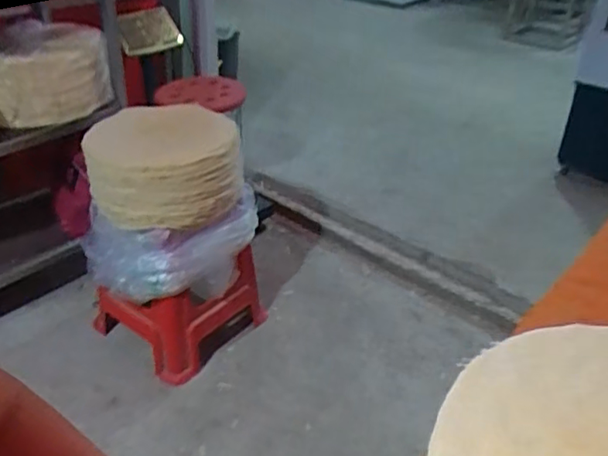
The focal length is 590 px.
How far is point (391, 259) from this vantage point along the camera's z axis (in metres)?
2.100

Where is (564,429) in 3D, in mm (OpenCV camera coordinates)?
(217, 168, 493)

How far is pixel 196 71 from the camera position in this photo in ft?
7.706

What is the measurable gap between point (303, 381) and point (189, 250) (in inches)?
20.26

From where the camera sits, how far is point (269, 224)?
226.1 cm

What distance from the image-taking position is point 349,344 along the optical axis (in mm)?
1826

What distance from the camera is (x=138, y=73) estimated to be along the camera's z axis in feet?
7.273

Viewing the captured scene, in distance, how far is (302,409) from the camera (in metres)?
1.601

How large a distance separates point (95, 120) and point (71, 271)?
546mm

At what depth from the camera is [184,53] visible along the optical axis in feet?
7.619

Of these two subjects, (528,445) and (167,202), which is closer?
(528,445)

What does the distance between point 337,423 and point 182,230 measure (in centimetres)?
66.4

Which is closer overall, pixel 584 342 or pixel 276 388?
pixel 584 342

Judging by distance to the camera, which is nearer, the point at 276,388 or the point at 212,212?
the point at 212,212

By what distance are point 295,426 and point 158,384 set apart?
465mm

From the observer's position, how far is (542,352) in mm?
565

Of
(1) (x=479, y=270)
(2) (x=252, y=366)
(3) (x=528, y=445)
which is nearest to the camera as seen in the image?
(3) (x=528, y=445)

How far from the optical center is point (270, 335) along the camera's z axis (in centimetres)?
192.6

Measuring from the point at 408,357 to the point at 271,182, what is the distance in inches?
45.75

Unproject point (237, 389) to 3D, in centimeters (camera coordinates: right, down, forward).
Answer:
(-19.3, 46.7, 170.0)

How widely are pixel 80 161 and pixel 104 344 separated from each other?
0.576 metres

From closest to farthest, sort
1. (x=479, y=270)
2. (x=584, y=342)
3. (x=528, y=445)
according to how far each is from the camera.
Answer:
(x=528, y=445), (x=584, y=342), (x=479, y=270)

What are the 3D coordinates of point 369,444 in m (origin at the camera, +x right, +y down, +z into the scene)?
(0.168, 0.556, 1.520)
